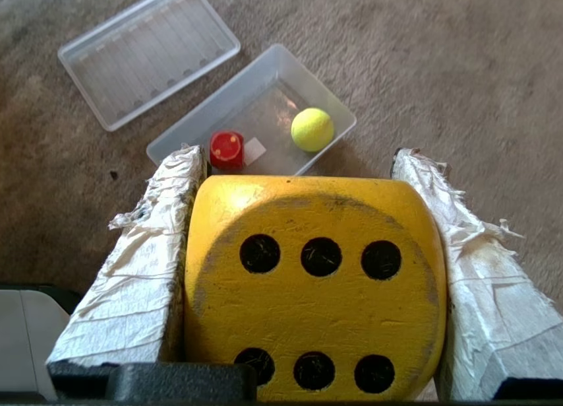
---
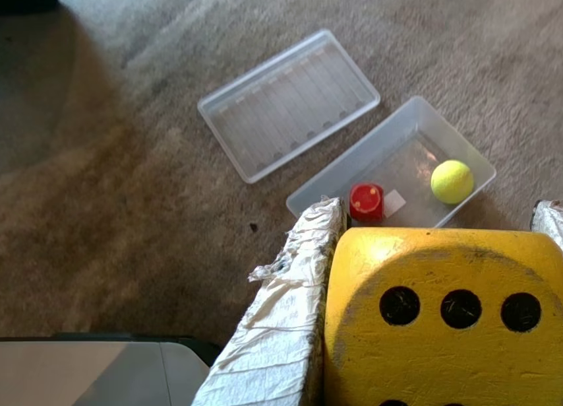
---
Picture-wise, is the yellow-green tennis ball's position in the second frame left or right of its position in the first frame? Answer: right
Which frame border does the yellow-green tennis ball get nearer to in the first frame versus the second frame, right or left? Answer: left
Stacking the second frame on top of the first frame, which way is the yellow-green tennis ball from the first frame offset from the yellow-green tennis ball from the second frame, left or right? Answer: left
